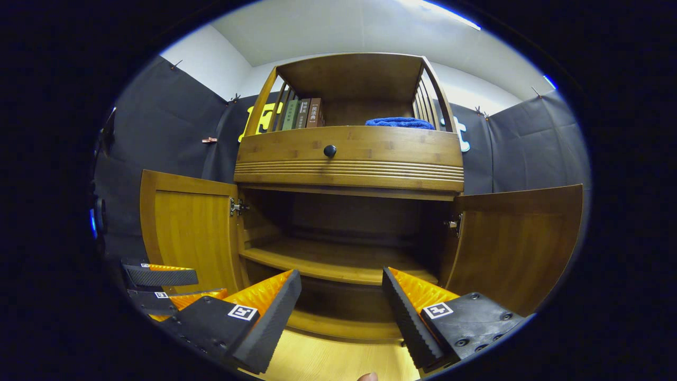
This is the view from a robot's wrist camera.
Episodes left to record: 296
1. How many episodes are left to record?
There are 296 episodes left to record.
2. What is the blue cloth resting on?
The top shelf of the wooden cabinet.
3. what is distance of the round dark knob @ (330, 151) to the camera
(Unit: mm) No need to be exact. Digits only.
315
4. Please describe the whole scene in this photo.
A wooden cabinet stands in front of dark curtain-like panels, with its two lower doors swung open to show shelves inside. Some books and a blue cloth sit in the open space above a closed drawer. Black and orange gripper fingers reach in from the bottom of the round fisheye view.
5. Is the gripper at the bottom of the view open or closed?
The gripper is open, with a wide gap between its two fingers.
6. How far from the camera would you say the folded blue cloth @ (399, 123) is, in mm? No need to be exact. Digits only.
388
7. How much distance separates the camera from pixel (446, 136), in mm? No need to be exact. Digits only.
292
